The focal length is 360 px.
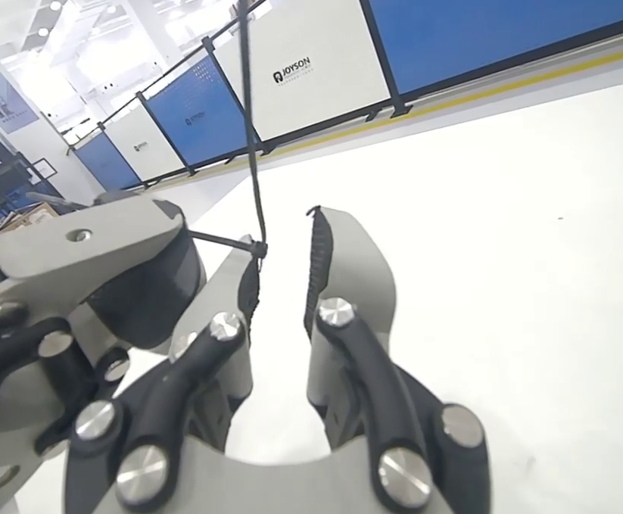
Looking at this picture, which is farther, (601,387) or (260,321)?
(260,321)

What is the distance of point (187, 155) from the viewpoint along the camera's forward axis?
3821mm

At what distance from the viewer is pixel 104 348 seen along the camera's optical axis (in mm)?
106

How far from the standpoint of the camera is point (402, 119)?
2301 millimetres

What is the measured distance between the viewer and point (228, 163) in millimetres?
3538

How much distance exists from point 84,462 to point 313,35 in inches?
109.27

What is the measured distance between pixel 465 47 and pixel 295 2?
1.138 m

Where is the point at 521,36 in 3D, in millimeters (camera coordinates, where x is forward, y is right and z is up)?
(1908, 1142, 1210)

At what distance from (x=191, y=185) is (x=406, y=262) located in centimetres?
363.6

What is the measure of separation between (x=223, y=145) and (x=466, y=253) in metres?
3.533

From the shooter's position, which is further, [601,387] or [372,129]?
[372,129]

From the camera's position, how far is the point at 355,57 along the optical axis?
2319 millimetres

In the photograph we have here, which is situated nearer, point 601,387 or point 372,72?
point 601,387

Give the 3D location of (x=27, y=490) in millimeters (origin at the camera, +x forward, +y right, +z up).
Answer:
(273, -239, -196)

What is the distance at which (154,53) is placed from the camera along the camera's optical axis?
6.489 meters

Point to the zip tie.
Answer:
[246,88]

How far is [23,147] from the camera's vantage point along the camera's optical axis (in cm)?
431.5

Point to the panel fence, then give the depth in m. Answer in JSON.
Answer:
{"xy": [476, 10], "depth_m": 1.903}

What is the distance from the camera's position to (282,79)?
8.707ft
